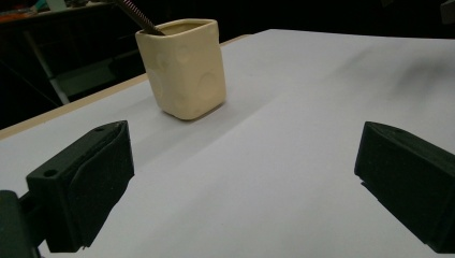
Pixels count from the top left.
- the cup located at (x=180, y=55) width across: 9.7 cm
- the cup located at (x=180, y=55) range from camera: 25.6 cm
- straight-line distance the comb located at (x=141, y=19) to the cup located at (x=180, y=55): 5.8 cm
